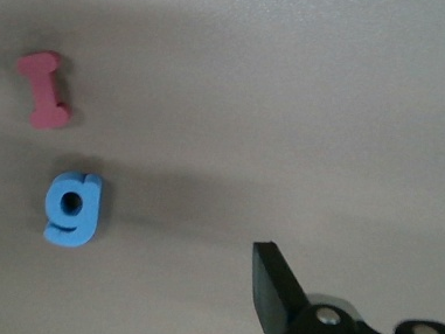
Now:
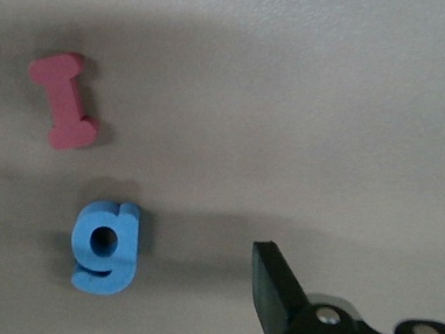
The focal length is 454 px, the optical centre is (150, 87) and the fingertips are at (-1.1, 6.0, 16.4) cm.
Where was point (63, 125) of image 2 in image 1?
[42, 109]
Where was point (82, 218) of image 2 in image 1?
[54, 185]
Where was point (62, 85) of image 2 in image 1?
[42, 77]
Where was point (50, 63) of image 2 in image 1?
[33, 59]
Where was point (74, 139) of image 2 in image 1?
[50, 121]
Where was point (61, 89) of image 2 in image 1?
[41, 80]
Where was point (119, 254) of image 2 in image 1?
[83, 214]
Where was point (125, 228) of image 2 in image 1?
[89, 193]
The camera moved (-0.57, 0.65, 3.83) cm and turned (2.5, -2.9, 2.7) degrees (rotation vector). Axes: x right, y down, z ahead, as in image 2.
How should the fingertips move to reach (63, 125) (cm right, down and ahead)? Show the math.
Same point in image 1: (42, 109)
Lens distortion: small
Corrected for the turn = (42, 109) rotated by (-2.5, 2.9, -2.7) degrees = (67, 133)
Shift in y = 133 - 125 = 8 px, too small to triangulate
Depth by eye: about 15.3 cm
Right of the camera = (x - centre x) * depth / focal length = (63 - 150) * 15.3 / 454 = -2.9 cm
Down from the camera = (y - centre y) * depth / focal length = (125 - 87) * 15.3 / 454 = 1.3 cm
Offset = (right, down, depth) - fingertips = (-2.9, 1.3, 15.3) - (-1.1, 6.0, 16.4) = (-1.8, -4.7, -1.1) cm
Between the fingers? no
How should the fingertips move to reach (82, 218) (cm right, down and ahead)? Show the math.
Same point in image 1: (54, 185)
Lens distortion: small
Corrected for the turn = (54, 185) rotated by (-2.5, 2.9, -2.7) degrees = (82, 209)
Shift in y = 209 - 218 = -9 px, too small to triangulate
Depth by eye: about 15.9 cm
Right of the camera = (x - centre x) * depth / focal length = (82 - 150) * 15.9 / 454 = -2.4 cm
Down from the camera = (y - centre y) * depth / focal length = (218 - 87) * 15.9 / 454 = 4.6 cm
Offset = (right, down, depth) - fingertips = (-2.4, 4.6, 15.9) - (-1.1, 6.0, 16.4) = (-1.3, -1.4, -0.5) cm
Between the fingers? maybe
